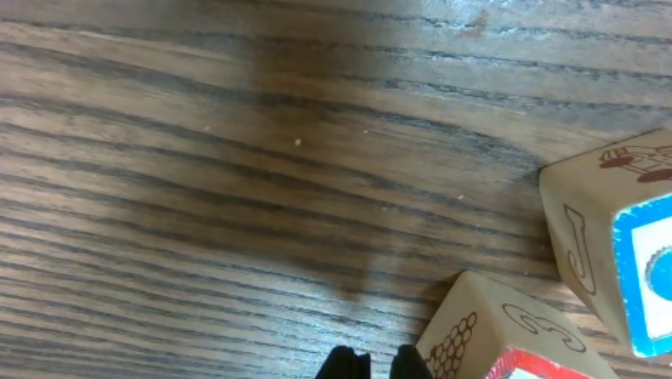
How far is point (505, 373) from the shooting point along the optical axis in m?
0.079

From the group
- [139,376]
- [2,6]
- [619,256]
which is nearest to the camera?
[619,256]

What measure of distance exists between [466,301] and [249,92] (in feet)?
0.208

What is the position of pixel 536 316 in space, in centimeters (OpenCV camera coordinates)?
(4.4, 2.8, 9.7)

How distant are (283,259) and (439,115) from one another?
47 millimetres

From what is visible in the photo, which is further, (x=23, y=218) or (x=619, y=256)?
(x=23, y=218)

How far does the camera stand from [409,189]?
0.102m

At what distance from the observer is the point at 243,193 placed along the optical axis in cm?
10.3

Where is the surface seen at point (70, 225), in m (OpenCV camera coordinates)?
(-0.059, 0.008, 0.106)

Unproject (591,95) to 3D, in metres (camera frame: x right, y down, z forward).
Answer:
(0.054, -0.020, 0.095)

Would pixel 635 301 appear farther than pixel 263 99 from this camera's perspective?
No

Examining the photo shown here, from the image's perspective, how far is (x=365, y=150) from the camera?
0.100 m

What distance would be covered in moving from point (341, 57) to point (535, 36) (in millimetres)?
39

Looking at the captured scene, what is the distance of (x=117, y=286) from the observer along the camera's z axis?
0.110 m

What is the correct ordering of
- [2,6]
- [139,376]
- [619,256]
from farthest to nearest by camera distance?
[139,376] → [2,6] → [619,256]

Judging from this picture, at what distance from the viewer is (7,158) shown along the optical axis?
4.01 inches

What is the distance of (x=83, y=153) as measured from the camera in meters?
0.101

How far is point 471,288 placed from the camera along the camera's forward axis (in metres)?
0.100

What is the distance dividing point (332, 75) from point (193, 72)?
2.8 centimetres

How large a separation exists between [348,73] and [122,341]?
3.27 inches

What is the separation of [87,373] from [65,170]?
52 millimetres

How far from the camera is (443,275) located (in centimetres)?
10.7

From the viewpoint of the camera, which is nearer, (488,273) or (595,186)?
(595,186)
